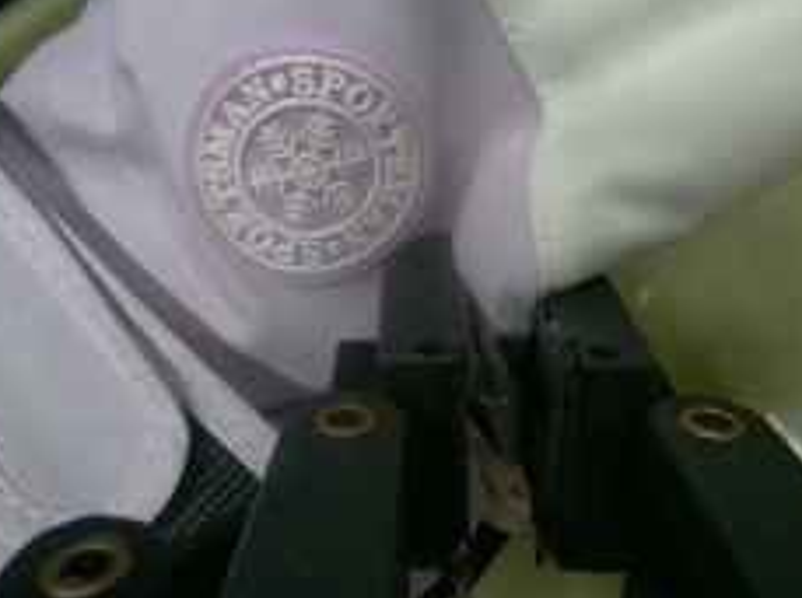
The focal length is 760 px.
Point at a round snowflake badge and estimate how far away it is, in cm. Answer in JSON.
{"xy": [309, 152], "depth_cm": 9.0}
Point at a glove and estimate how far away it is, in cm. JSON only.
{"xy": [516, 50], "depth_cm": 8.8}
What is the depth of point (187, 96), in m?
0.09
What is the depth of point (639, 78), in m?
0.09
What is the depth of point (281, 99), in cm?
8.8
